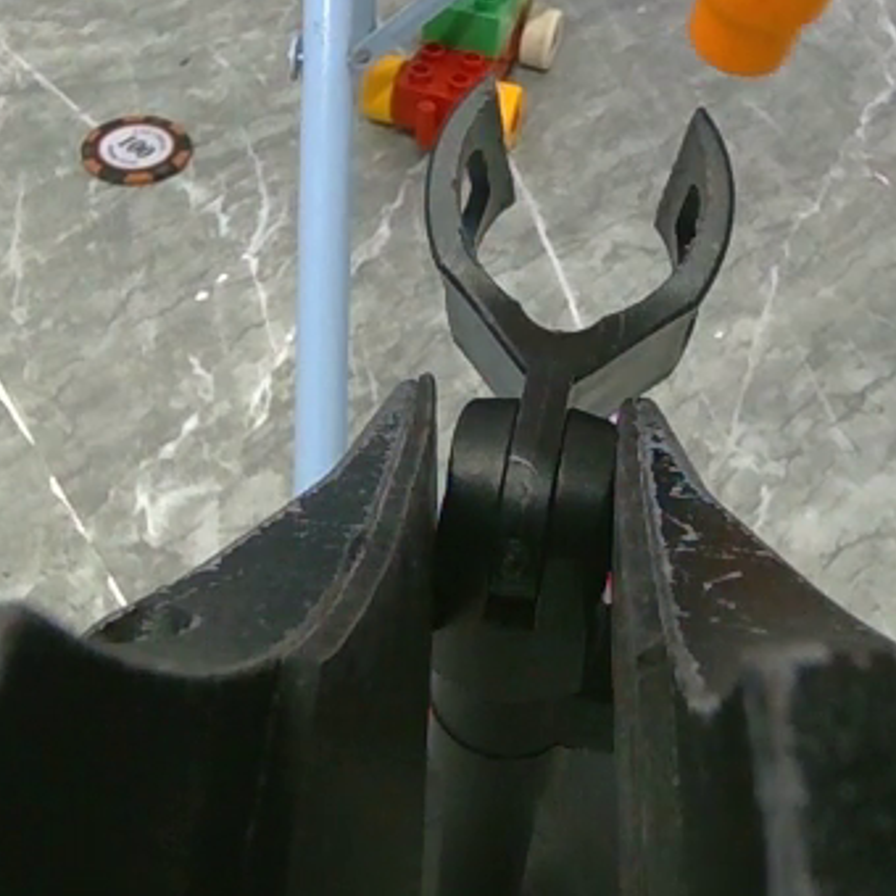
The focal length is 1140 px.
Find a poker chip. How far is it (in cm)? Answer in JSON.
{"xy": [135, 151], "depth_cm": 43.1}
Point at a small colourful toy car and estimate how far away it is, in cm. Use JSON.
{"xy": [494, 32], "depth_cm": 45.5}
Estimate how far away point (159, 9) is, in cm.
50.8
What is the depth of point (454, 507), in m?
0.102
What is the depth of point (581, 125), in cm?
48.7
